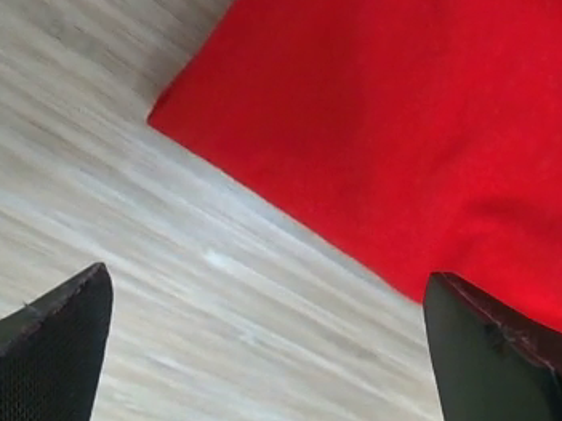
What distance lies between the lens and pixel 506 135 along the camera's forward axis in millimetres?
199

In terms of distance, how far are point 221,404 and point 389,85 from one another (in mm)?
133

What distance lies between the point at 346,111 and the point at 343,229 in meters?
0.04

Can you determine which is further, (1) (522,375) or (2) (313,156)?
(2) (313,156)

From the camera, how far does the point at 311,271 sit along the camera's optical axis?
0.21 metres

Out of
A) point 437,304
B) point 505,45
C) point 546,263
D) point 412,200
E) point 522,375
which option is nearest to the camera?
point 522,375

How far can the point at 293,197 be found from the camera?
19.3cm

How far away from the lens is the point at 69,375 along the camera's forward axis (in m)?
0.12

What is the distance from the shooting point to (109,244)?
188 millimetres

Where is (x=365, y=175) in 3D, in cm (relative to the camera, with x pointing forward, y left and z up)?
(19.4, -2.6, 1.1)

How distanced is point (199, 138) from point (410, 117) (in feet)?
0.21

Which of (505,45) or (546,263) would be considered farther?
(546,263)

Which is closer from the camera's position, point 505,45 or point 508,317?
point 508,317

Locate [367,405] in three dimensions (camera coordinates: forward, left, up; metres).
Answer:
(0.257, -0.035, -0.080)

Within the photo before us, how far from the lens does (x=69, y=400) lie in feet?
0.39

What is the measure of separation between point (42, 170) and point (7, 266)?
0.03m

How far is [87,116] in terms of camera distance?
0.544 ft

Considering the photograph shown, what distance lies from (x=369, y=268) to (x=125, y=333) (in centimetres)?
8.4

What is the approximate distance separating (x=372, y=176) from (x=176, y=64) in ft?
0.23

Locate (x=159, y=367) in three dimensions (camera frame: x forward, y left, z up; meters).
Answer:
(0.219, 0.042, -0.055)

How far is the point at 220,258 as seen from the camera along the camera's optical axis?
0.658 feet

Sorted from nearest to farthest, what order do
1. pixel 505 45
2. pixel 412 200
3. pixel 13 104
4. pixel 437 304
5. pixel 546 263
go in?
pixel 437 304
pixel 13 104
pixel 505 45
pixel 412 200
pixel 546 263

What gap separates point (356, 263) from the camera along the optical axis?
21.5 centimetres
